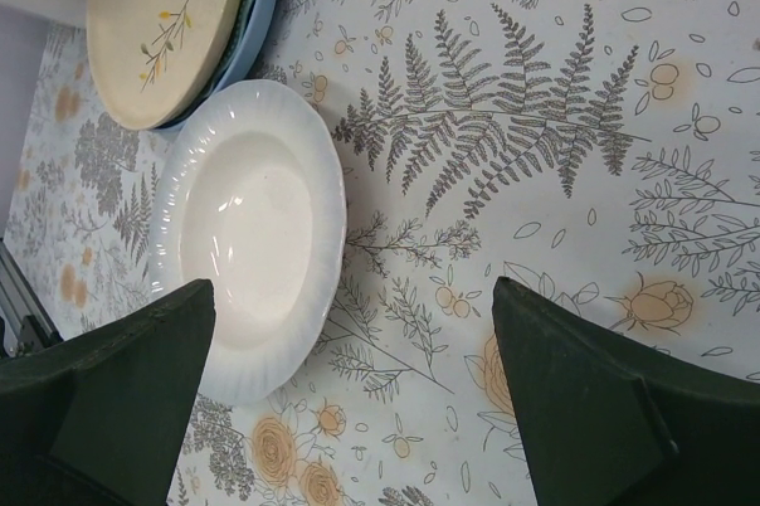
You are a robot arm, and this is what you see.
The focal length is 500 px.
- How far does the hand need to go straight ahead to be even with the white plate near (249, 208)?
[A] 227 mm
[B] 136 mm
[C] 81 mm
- [B]
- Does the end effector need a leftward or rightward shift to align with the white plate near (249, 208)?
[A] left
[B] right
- [A]
